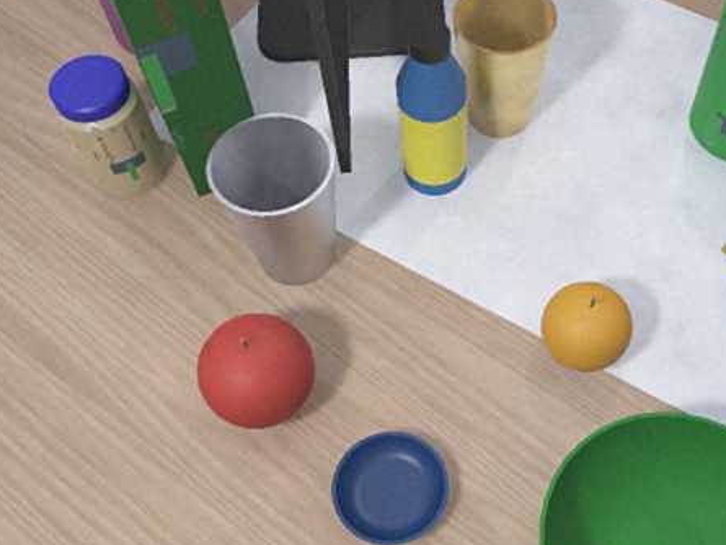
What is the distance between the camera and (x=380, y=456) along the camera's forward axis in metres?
0.626

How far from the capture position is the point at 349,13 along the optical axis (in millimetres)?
840

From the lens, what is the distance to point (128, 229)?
75.3cm

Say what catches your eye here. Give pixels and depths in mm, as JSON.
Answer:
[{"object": "bottle", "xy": [433, 111], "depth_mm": 653}, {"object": "box", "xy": [172, 26], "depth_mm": 617}]

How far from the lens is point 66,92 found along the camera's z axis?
690 mm

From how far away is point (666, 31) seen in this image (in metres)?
0.810

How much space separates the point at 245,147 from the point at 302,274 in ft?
0.337

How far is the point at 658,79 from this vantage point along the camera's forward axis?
0.782 m

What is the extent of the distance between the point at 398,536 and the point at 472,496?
0.188ft

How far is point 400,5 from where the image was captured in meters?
0.840

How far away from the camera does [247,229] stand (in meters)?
0.634

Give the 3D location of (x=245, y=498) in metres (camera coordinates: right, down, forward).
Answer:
(-0.080, 0.154, 0.627)

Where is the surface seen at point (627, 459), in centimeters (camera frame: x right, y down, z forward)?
(17.4, 12.3, 58.4)
